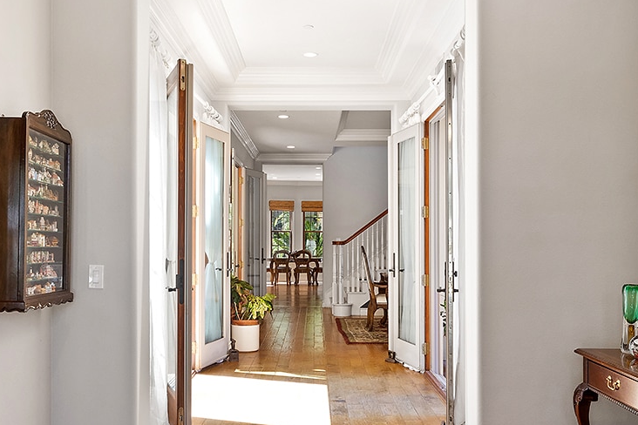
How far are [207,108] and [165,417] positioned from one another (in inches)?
144

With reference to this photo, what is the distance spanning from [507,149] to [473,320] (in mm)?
913

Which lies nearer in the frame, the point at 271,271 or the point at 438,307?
the point at 438,307

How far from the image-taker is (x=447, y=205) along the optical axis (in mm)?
4740

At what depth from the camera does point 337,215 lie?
1184cm

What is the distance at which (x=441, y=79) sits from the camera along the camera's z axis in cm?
562

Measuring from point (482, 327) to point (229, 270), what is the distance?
16.1ft

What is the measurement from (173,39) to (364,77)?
2543 millimetres

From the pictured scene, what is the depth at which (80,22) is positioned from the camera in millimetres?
3992

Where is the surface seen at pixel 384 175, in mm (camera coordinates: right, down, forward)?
(1044, -562, 11871)

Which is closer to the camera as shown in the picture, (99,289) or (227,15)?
(99,289)

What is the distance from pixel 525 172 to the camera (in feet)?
12.8

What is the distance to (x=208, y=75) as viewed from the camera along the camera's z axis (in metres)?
7.07

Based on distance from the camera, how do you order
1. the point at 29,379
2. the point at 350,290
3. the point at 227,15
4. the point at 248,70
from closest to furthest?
the point at 29,379, the point at 227,15, the point at 248,70, the point at 350,290

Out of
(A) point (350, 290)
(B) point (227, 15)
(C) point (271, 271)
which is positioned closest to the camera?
(B) point (227, 15)

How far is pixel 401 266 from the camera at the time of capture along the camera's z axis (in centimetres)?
781

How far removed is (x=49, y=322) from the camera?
383 cm

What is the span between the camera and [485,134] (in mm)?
3931

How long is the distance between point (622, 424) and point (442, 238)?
8.58ft

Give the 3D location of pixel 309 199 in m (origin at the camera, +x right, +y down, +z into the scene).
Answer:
(-0.22, -0.29, 19.08)

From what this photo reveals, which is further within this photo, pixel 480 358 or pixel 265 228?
pixel 265 228

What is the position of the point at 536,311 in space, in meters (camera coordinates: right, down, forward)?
(1.13, 0.52, 3.86)

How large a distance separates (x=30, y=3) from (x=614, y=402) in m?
3.53
